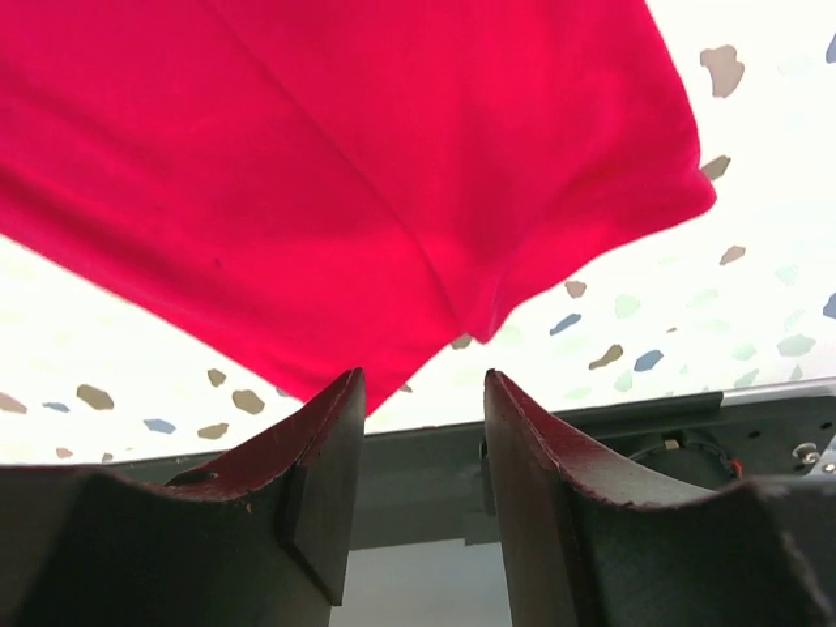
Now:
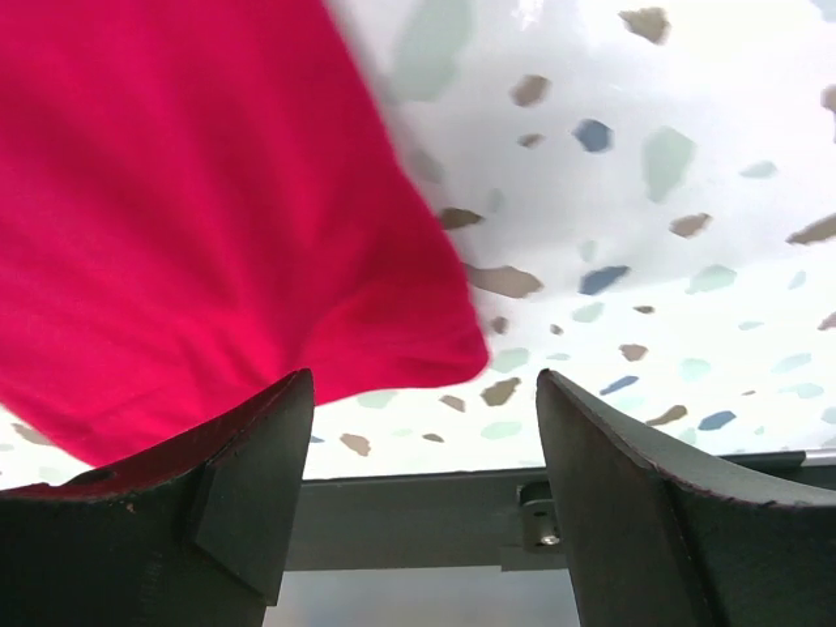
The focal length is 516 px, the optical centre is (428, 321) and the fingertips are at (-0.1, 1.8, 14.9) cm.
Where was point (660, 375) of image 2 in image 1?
[599, 313]
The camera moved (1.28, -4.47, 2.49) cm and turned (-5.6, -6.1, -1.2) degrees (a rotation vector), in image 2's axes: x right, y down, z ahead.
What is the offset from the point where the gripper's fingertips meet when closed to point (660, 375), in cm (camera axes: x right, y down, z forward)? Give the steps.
Match in image 1: (599, 313)
Lens distortion: small
Without the rotation = (599, 313) rotated by (5.6, 6.1, 1.2) degrees = (664, 265)
Shift in y = 265 − 375 = -110 px
Pixels from centre = 265 − 321 = -56 px
Depth = (focal length × move down − pixels from centre × move ahead) / shift = (516 × (-4.47) − (-56) × 2.49) / (-110) = (-2306.52 − (-139.44)) / (-110) = -2167.08 / (-110) = 19.7 cm
Right of the camera = (x − centre x) × depth / focal length = (660 − 428) × 19.7 / 516 = 8.9 cm
Down from the camera = (y − centre y) × depth / focal length = (375 − 321) × 19.7 / 516 = 2.1 cm
Offset = (right, down, depth) − fingertips = (8.9, 2.1, 19.7) − (-0.1, 1.8, 14.9) = (9.0, 0.3, 4.8) cm
If I closed now, would that point be between the fingertips? no
